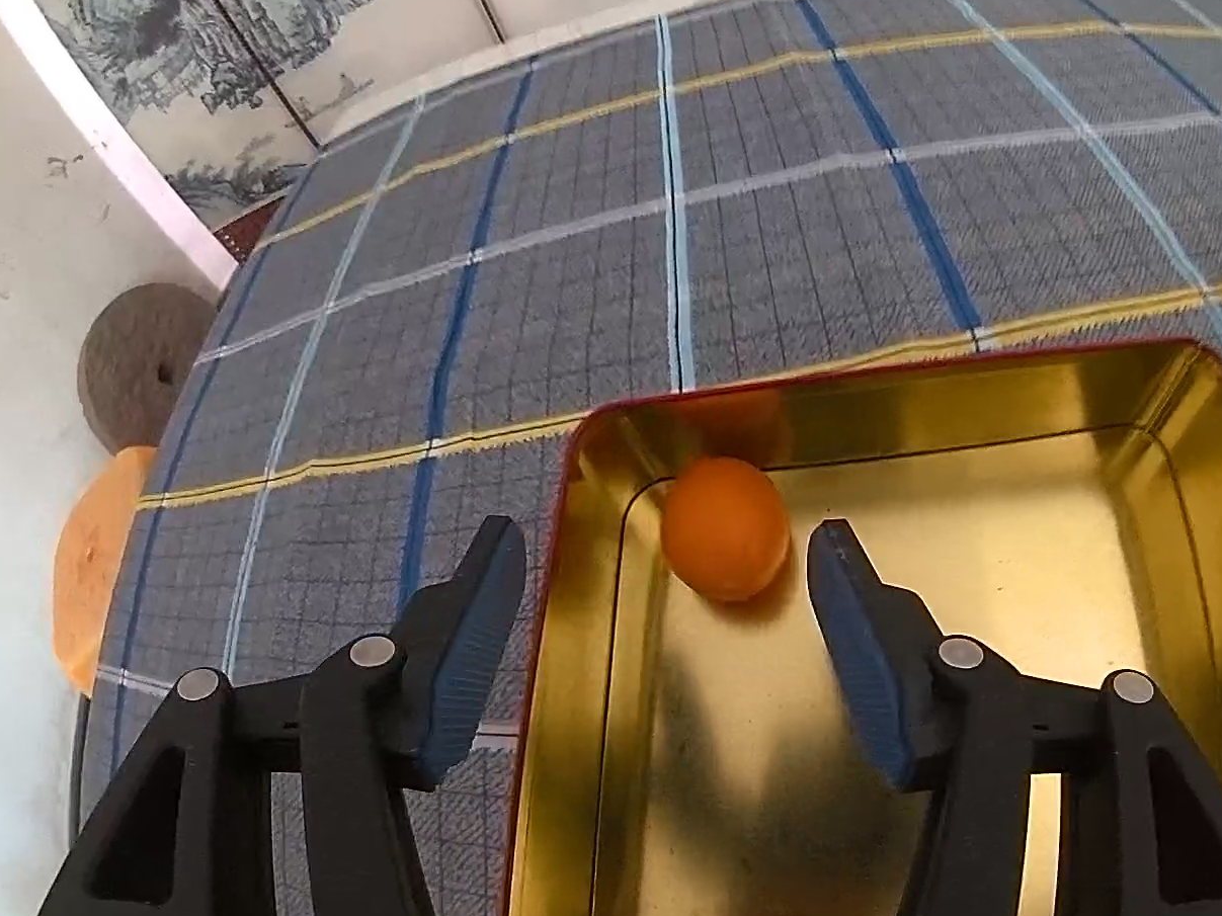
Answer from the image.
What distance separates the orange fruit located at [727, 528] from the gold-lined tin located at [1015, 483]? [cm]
8.7cm
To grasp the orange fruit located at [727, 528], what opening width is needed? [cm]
3.3cm
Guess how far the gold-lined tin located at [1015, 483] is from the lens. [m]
0.158m
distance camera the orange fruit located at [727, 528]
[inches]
5.8in
